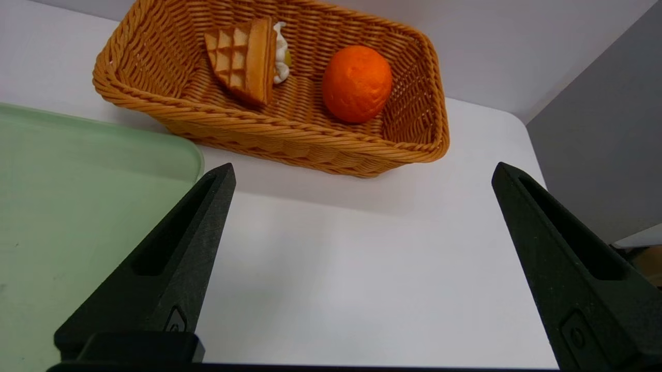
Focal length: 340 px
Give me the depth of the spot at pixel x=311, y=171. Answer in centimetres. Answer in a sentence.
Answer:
I'd say 35.3 cm.
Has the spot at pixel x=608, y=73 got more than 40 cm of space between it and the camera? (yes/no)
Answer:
Yes
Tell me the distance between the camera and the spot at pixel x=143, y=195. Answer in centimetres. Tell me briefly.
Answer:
Maybe 29.5 cm.
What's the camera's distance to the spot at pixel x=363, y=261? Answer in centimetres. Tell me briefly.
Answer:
Maybe 31.3 cm.
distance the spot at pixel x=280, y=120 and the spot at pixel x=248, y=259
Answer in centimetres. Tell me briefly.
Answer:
12.1 cm
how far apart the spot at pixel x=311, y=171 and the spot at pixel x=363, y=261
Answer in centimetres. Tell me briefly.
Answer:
Around 10.8 cm.
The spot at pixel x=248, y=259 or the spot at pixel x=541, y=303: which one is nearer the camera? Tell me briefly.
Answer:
The spot at pixel x=541, y=303.
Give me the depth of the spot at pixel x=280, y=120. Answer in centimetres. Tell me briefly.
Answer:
Roughly 26.4 cm.
